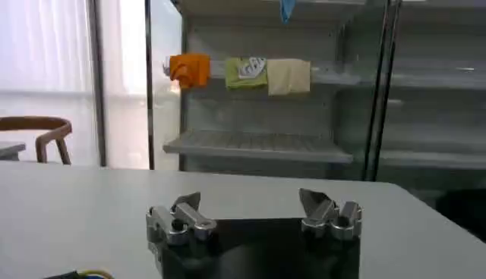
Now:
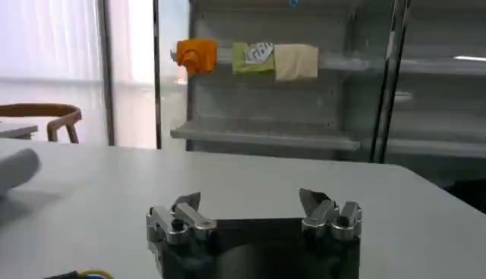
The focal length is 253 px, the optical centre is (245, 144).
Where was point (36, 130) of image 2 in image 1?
[23, 148]
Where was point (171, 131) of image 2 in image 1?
[164, 146]
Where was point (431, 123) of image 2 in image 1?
[422, 135]
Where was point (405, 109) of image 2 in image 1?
[396, 121]
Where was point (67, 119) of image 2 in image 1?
[56, 133]
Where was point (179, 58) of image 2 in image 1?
[172, 73]
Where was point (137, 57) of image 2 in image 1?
[129, 69]
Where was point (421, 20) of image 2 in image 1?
[409, 35]
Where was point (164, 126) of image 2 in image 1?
[156, 141]
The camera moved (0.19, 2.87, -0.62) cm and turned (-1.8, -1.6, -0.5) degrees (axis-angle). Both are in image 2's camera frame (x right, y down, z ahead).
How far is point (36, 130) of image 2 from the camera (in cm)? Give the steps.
Match in image 1: (23, 148)
Lens distortion: small
With the camera's turn undone = (23, 148) rotated by (1.8, 1.6, 0.5) degrees = (35, 138)
Disparity in y = 138 - 130 = 8 px, too small to triangulate
Depth by eye ~ 91.5 cm
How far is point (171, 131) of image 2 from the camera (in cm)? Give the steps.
Match in image 1: (164, 146)
Lens distortion: small
With the camera's turn undone = (164, 146) rotated by (1.8, 1.6, 0.5) degrees = (172, 137)
Disparity in y = 137 - 131 = 6 px, too small to triangulate
Depth by eye ~ 121.1 cm
